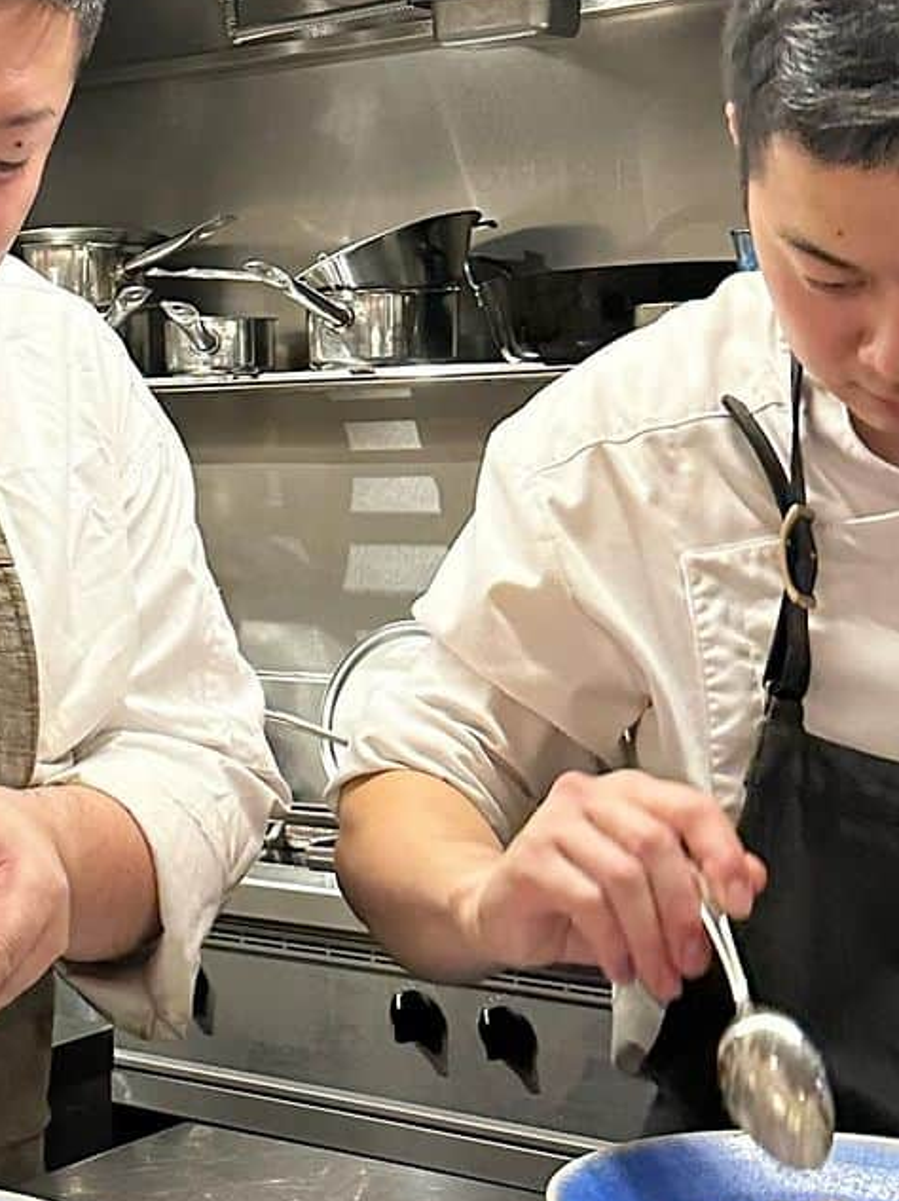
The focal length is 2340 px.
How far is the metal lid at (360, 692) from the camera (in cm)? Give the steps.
Edges: (419, 625), (327, 773)
Physical span ≈ 29.7 cm
Apparent span = √((419 - 327)² + (773 - 625)²) = 174 px
Distance from the camera = focal length · physical span / apparent span = 2340 · 29.7 / 174 = 399.4 cm
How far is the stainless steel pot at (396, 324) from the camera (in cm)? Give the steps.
Edges: (308, 331), (463, 328)
Physical span ≈ 26.1 cm
Apparent span = √((463 - 308)² + (331 - 328)²) = 155 px
Distance from the camera = focal length · physical span / apparent span = 2340 · 26.1 / 155 = 394.0 cm
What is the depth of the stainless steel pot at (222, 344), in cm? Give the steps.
Edges: (162, 338), (274, 344)
Physical span ≈ 20.0 cm
Apparent span = √((274 - 162)² + (344 - 338)²) = 112 px
Distance from the camera = focal length · physical span / apparent span = 2340 · 20.0 / 112 = 417.9 cm
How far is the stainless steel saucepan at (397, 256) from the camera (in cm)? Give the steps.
Edges: (300, 275), (473, 245)
Physical span ≈ 29.4 cm
Apparent span = √((473 - 300)² + (275 - 245)²) = 176 px
Distance from the camera = focal length · physical span / apparent span = 2340 · 29.4 / 176 = 390.9 cm
